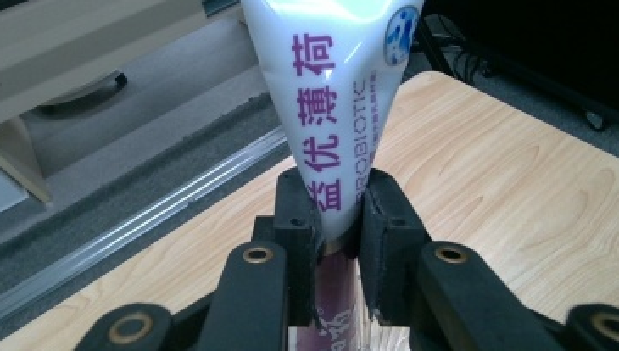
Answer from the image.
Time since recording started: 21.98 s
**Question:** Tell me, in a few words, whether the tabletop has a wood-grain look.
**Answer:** Yes, it does.

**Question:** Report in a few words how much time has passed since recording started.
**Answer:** 21.98 s

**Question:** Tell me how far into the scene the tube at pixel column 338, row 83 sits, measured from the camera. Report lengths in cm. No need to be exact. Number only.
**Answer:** 8

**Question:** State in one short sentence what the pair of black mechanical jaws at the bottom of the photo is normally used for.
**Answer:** They are used for picking up and holding objects.

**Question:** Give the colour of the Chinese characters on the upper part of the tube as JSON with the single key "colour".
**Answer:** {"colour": "purple"}

